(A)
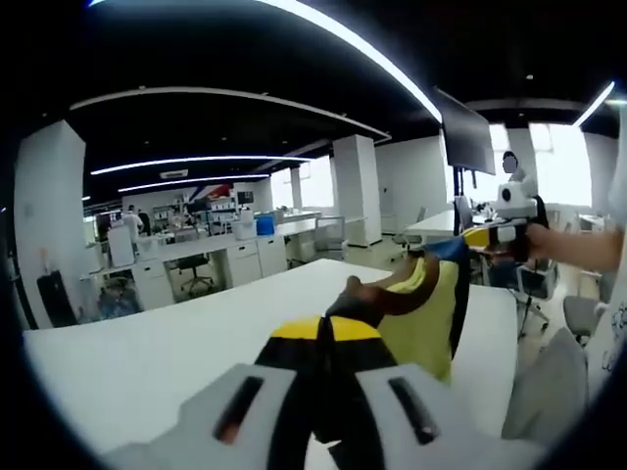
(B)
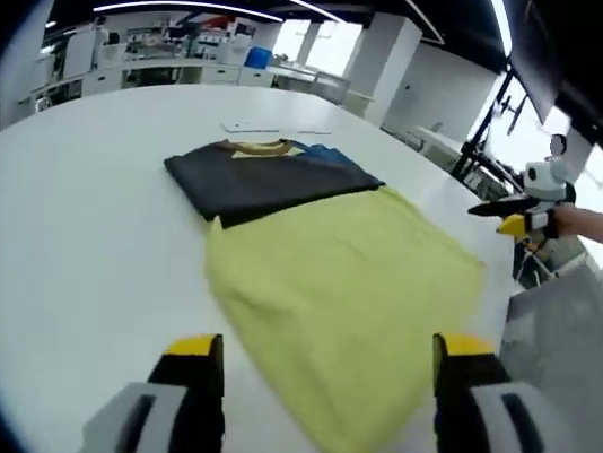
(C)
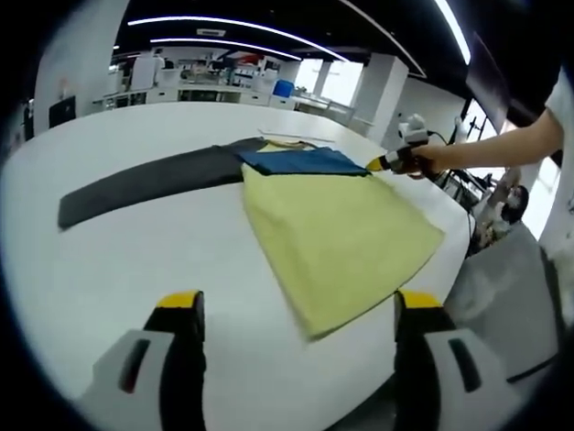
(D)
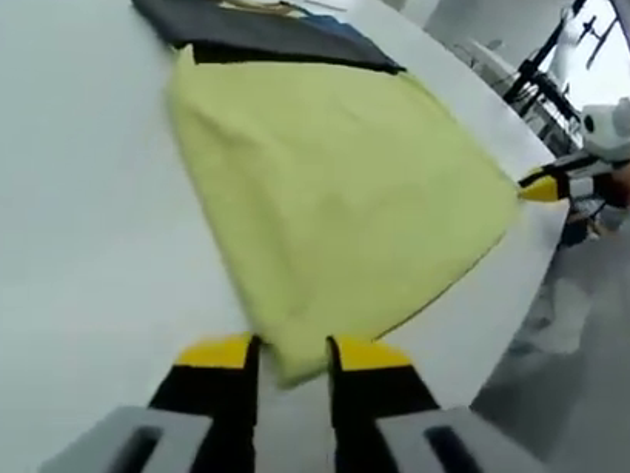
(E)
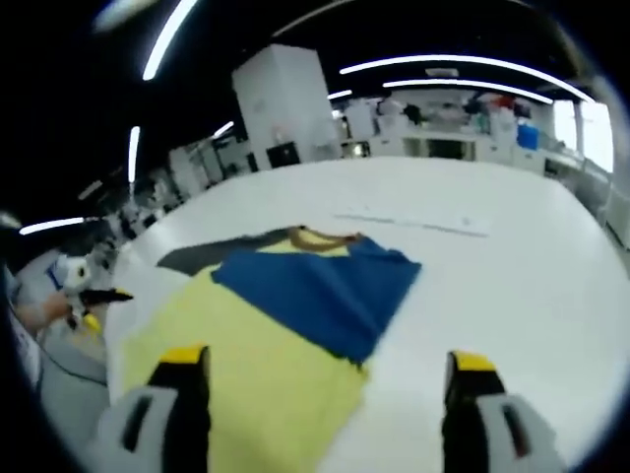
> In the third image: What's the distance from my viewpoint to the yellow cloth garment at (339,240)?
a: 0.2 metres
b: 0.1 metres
a
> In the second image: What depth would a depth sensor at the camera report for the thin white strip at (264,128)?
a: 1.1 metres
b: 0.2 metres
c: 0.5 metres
c
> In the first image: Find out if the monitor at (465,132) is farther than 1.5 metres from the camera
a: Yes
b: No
b
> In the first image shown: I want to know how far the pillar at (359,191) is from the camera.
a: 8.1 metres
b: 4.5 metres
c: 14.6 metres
b
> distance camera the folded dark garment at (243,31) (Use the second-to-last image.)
0.3 metres
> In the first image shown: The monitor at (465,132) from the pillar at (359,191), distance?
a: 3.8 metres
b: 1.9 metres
a
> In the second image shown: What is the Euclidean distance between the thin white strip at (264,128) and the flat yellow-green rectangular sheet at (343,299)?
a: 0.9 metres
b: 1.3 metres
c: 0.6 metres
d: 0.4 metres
d
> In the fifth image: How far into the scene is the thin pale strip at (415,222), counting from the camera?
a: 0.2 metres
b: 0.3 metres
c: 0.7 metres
b
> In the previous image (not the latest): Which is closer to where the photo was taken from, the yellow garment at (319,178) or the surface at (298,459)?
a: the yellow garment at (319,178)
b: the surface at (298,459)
b
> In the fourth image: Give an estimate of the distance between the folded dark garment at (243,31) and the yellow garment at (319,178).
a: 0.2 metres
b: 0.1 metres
a
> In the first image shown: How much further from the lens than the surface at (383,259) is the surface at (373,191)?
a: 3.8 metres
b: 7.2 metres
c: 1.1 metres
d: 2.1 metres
c
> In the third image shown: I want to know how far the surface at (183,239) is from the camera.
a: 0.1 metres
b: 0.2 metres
b
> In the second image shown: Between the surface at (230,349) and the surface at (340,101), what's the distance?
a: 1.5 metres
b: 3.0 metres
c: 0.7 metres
b
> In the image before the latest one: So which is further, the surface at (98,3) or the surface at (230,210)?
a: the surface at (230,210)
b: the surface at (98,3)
b
